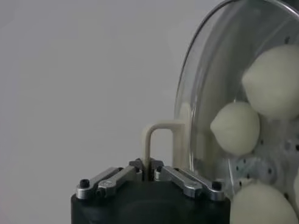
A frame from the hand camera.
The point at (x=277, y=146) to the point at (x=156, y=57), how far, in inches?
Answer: They're about 13.9 inches apart.
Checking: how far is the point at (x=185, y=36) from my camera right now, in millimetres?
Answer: Somewhere near 523 millimetres.
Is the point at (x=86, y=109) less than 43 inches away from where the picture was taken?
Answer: yes
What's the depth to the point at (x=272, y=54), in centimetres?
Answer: Approximately 21.1 centimetres.
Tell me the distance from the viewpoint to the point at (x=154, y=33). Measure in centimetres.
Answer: Estimated at 51.5 centimetres.
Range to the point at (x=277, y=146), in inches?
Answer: Looks like 9.8 inches.
